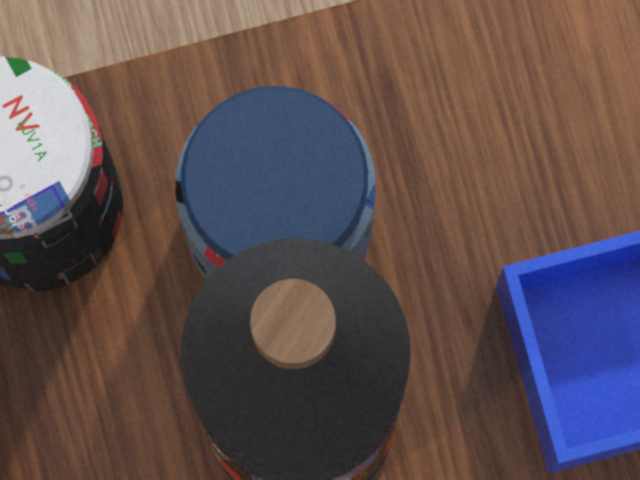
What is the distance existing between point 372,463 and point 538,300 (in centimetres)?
15.4

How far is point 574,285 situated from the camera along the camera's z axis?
1.211 m

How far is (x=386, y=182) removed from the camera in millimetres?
1223

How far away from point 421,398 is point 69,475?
170 millimetres

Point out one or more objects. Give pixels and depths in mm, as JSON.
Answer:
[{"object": "jar", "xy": [274, 176], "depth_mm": 1106}]

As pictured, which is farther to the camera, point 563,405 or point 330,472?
point 563,405

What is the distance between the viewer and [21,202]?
1.079 m

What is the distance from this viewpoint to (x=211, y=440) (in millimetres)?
1045

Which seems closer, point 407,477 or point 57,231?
point 57,231

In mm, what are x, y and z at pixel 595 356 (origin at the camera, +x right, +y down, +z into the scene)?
(130, 55, 1204)

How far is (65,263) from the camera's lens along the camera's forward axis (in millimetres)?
1160

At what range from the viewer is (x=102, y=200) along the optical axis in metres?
1.132

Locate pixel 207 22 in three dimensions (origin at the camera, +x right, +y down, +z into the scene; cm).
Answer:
(-9.7, -18.8, 220.3)

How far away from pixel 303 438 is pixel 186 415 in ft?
0.847

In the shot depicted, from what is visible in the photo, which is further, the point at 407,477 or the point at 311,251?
the point at 407,477

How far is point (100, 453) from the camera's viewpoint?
47.24 inches

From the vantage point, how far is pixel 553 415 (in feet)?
3.771

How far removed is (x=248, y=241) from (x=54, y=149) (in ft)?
0.303
